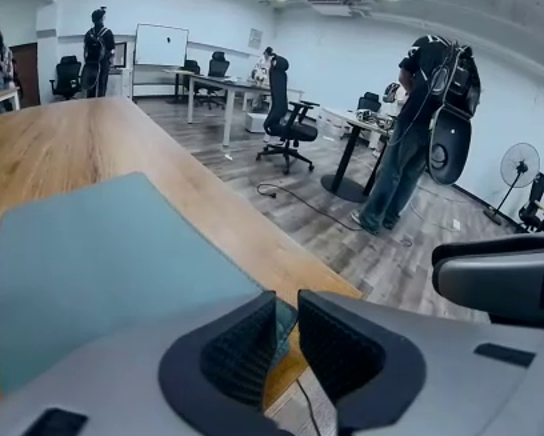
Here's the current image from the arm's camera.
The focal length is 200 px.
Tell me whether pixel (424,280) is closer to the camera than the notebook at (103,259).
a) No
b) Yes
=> a
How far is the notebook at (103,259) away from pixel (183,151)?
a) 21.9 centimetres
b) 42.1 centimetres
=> a
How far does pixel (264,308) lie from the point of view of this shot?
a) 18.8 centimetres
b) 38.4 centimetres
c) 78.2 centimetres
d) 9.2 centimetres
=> d
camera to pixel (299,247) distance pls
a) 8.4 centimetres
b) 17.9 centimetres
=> b
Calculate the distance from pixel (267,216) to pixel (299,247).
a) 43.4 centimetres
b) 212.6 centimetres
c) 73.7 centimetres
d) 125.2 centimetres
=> d
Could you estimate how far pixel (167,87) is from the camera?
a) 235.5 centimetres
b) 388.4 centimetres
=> b
